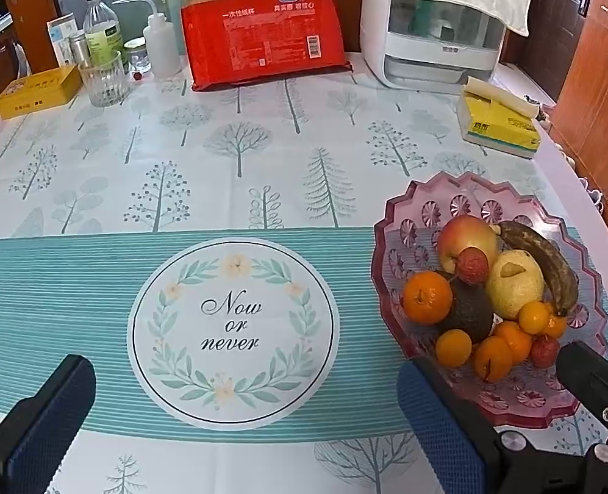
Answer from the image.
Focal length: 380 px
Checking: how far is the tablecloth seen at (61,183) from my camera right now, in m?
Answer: 0.445 m
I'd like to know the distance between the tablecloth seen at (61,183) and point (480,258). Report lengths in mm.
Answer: 524 mm
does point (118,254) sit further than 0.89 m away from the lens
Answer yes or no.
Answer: no
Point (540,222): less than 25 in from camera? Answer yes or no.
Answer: yes
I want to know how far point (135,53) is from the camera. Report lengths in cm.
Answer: 62.2 cm
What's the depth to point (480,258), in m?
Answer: 0.302 m
